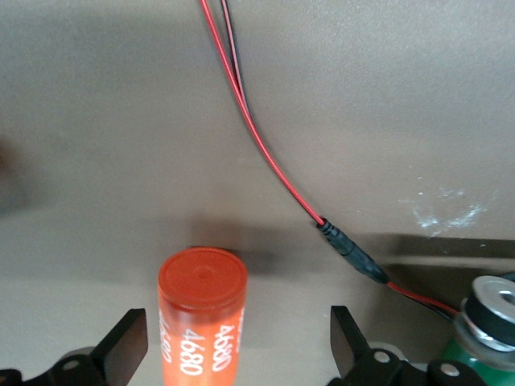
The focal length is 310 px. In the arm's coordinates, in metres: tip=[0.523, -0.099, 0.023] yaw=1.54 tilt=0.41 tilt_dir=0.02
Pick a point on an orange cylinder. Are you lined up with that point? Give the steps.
Orange cylinder: pixel (203, 281)
Going straight down, the gripper lands at: (240, 314)
Offset right in the image ≈ -0.019 m
Offset up in the image ≈ 0.019 m
Image right, in the arm's axes = (cos(yaw), sin(yaw)) = (cos(1.54), sin(1.54)) = (0.031, 1.000)
Image up, in the arm's axes = (-sin(yaw), cos(yaw)) = (-1.000, 0.031)
Move = offset right × image right + offset up × image up = -0.019 × (0.031, 1.000) + 0.019 × (-1.000, 0.031) = (-0.020, -0.018) m
Target = tip + move = (0.523, -0.099) + (-0.020, -0.018) = (0.503, -0.117) m
Distance to move = √((-0.020)² + (-0.018)²) = 0.027 m
Lined up (within 0.02 m)? 0.027 ≥ 0.02, so no
